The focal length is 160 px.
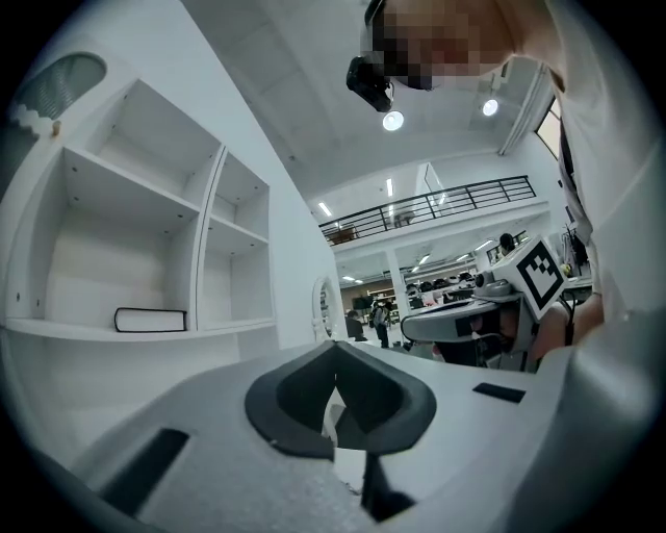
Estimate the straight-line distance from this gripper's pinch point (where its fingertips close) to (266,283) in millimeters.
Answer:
525

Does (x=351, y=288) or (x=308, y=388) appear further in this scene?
(x=351, y=288)

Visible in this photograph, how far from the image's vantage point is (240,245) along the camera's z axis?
0.57m

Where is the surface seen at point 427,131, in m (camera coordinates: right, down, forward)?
(2.987, -4.172, 3.651)

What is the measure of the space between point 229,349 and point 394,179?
5942mm

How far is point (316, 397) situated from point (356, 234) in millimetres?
4348

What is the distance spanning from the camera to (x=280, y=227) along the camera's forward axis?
1.16 metres

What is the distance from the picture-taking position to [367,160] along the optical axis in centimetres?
423.8

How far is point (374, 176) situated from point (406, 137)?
168.3 centimetres

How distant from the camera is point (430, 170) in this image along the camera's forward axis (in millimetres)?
4116

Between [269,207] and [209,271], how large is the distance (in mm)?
373

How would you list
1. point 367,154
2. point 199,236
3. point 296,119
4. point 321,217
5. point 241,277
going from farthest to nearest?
point 321,217
point 367,154
point 296,119
point 241,277
point 199,236

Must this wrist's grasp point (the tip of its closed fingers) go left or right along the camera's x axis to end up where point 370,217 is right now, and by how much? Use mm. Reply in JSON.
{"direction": "right", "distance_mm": 1065}

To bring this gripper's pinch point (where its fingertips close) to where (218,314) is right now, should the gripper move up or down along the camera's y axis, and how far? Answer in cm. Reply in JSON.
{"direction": "down", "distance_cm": 15.7}

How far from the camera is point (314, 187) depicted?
475.2 cm

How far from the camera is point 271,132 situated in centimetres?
349.7

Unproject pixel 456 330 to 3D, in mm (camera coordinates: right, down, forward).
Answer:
(120, 65, 123)

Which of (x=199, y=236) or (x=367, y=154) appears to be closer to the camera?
(x=199, y=236)

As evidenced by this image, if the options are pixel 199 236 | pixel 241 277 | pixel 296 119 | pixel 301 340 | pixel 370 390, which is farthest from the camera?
pixel 296 119

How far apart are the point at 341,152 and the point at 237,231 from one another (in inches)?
208.50

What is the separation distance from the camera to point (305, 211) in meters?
1.72

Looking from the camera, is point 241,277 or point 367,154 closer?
point 241,277

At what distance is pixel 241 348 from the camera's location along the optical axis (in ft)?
1.89

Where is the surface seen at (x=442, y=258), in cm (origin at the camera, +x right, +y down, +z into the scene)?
(394.3, -16.7, 496.6)

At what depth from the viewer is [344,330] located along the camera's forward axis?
6.422 ft

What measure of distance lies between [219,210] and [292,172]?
5.30 meters

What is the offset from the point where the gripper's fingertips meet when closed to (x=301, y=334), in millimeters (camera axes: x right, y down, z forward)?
(-236, 466, 963)
